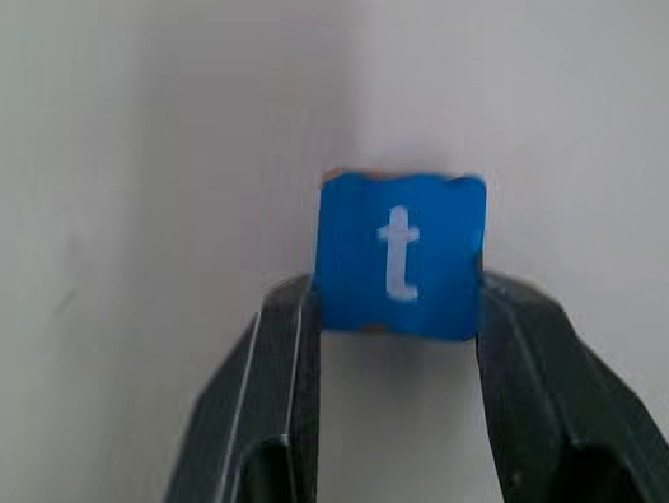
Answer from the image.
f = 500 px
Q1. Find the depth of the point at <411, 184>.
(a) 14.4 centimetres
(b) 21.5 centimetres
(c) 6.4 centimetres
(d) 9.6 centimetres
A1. d

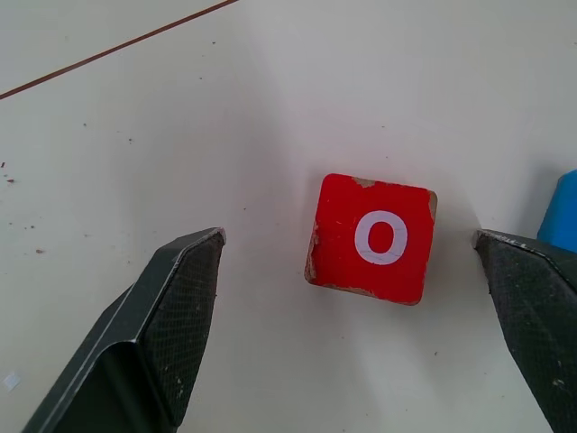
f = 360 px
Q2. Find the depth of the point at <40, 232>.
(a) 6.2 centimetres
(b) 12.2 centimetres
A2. b

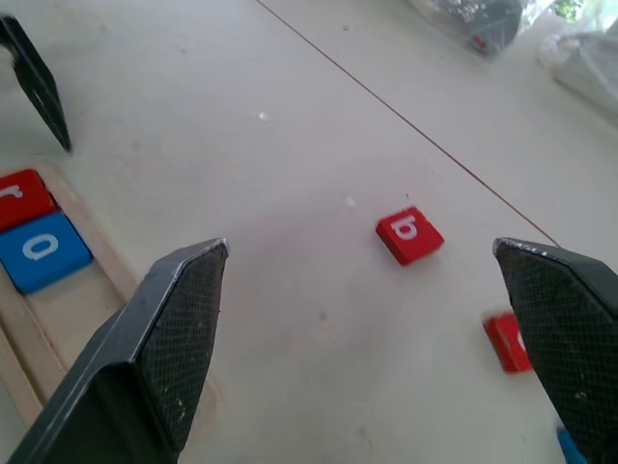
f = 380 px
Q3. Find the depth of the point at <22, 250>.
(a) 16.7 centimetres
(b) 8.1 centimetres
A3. a

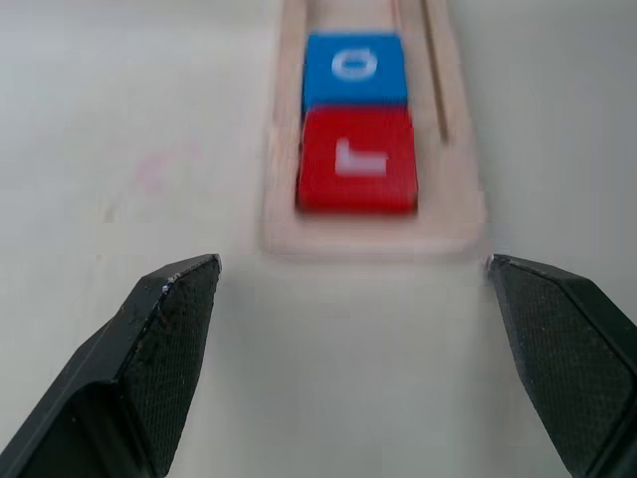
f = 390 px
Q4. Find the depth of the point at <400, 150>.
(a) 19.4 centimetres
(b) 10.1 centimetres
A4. b

